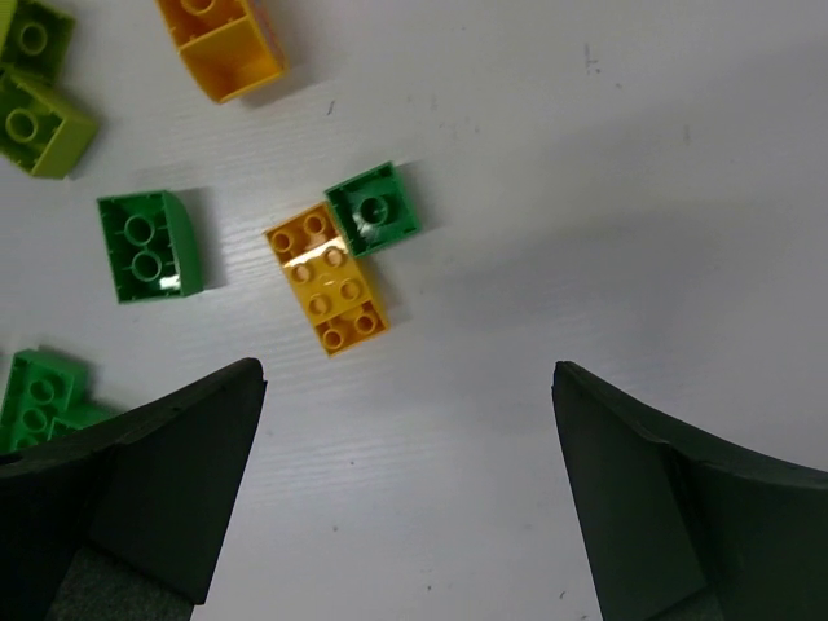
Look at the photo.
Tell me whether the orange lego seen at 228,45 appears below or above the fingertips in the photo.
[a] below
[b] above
[b] above
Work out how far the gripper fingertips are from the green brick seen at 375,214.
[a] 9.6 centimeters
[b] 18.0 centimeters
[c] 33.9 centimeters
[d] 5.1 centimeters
[a] 9.6 centimeters
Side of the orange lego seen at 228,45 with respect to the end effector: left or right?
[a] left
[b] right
[a] left
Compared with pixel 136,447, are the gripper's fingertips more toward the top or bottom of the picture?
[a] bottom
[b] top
[b] top
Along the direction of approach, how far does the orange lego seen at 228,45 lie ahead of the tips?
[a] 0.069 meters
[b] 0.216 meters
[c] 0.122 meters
[c] 0.122 meters
